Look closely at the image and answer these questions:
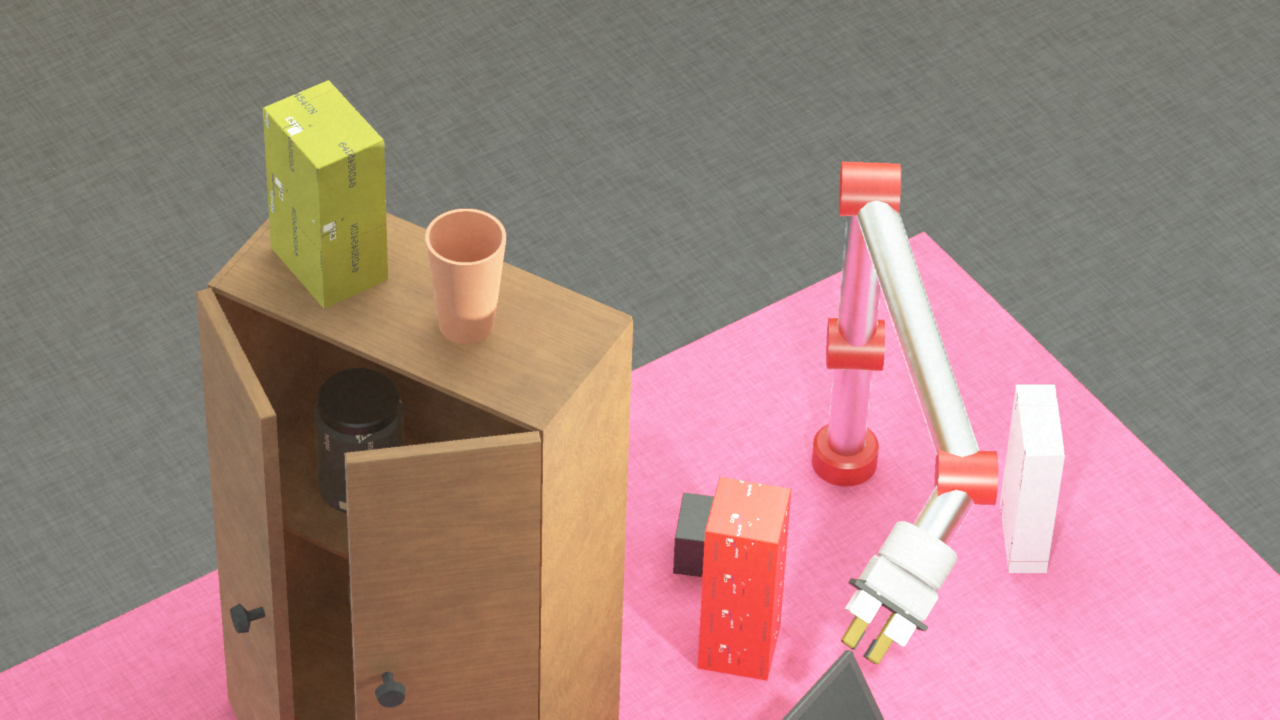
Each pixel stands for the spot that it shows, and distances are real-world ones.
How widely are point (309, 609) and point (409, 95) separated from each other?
1.585 metres

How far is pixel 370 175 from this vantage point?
132.39 inches

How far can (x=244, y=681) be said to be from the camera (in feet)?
12.318

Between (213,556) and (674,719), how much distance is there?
3.607ft

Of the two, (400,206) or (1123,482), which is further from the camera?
(400,206)

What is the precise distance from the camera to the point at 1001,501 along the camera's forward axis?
405.9cm

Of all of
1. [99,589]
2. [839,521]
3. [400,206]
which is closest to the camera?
[839,521]

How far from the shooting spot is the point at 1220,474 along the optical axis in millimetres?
4941

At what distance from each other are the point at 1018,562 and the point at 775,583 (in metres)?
0.322

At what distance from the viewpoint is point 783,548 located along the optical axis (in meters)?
3.822

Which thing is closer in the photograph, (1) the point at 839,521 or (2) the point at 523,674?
(2) the point at 523,674

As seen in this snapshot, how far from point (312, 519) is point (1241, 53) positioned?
2.255 metres

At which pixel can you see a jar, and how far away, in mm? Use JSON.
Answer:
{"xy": [353, 425], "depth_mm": 3562}

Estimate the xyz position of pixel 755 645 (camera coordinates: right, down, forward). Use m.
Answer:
(0.114, 0.282, 3.864)

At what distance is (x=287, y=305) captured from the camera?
11.292ft

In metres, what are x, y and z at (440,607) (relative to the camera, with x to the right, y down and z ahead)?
(-0.177, 0.219, 3.469)

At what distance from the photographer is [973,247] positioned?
17.106 ft

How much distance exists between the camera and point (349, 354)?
12.091ft
